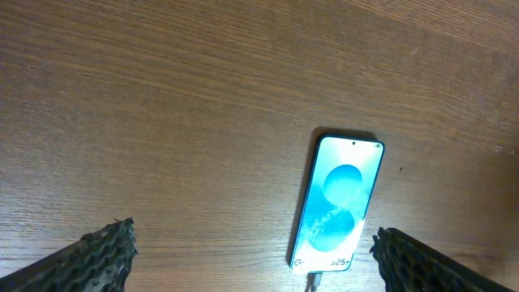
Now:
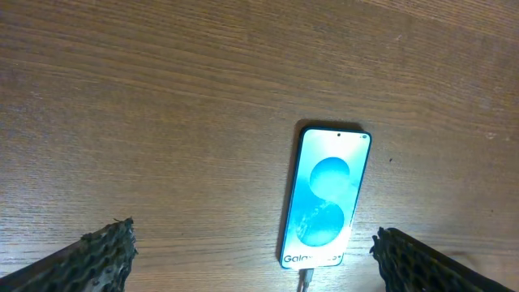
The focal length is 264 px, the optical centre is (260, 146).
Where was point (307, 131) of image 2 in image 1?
[324, 139]
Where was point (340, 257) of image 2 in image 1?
[349, 262]
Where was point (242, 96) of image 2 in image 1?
[263, 103]
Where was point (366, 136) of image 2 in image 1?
[380, 145]
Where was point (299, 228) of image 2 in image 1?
[311, 232]
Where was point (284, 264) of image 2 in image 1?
[294, 268]
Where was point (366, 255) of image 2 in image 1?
[372, 260]
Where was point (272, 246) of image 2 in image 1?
[283, 249]
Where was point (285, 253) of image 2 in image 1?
[296, 257]
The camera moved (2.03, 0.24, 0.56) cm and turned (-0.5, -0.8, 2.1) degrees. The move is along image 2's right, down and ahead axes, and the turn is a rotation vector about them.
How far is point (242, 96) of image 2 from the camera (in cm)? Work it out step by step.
In image 1: (263, 103)
Lens distortion: small
With the camera's turn undone = (263, 103) rotated by (0.5, 0.8, -2.1) degrees = (265, 100)
Parallax in x = 265 − 242 = 23 px
Pixels from centre = 265 − 260 = 5 px
Depth = (focal length × move right − pixels from centre × move ahead) / parallax = (264 × 2.03 − 5 × 0.56) / 23 = (535.92 − 2.8) / 23 = 533.12 / 23 = 23.2 cm
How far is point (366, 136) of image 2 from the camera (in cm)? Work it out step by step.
In image 1: (380, 145)
Lens distortion: small
With the camera's turn undone = (380, 145) rotated by (0.5, 0.8, -2.1) degrees = (384, 138)
Parallax in x = 384 − 366 = 18 px
Pixels from centre = 384 − 260 = 124 px
Depth = (focal length × move right − pixels from centre × move ahead) / parallax = (264 × 2.03 − 124 × 0.56) / 18 = (535.92 − 69.44) / 18 = 466.48 / 18 = 25.9 cm
